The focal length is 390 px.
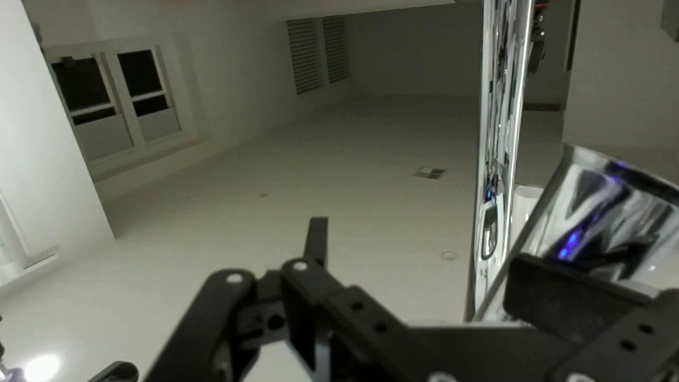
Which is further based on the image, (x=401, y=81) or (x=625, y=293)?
(x=401, y=81)

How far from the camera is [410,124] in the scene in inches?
230.28

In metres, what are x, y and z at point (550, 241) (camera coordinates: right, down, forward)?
(0.073, 0.018, 0.138)

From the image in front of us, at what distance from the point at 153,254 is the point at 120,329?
87.1 cm

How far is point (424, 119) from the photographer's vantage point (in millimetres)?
6049

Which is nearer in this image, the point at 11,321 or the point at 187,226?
the point at 11,321

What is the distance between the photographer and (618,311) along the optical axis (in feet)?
0.300

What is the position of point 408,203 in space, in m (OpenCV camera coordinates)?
(0.620, 0.114, 3.652)

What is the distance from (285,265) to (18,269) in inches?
149.07

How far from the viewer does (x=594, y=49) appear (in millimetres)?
4160

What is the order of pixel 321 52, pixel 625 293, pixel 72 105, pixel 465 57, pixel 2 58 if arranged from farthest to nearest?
pixel 321 52 → pixel 465 57 → pixel 72 105 → pixel 2 58 → pixel 625 293

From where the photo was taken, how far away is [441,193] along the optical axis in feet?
12.438

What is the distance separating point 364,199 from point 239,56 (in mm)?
3198

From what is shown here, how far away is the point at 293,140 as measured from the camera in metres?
5.817

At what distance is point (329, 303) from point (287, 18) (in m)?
6.555

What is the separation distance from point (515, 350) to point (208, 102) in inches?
223.45

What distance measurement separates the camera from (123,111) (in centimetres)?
447.7

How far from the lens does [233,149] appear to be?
5.669 meters

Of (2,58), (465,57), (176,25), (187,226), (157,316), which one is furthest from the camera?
(465,57)

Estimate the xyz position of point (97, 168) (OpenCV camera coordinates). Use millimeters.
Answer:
(-2721, -253, 4331)

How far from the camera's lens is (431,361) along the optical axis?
73mm

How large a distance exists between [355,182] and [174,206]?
75.23 inches

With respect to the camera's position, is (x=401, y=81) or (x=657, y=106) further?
(x=401, y=81)
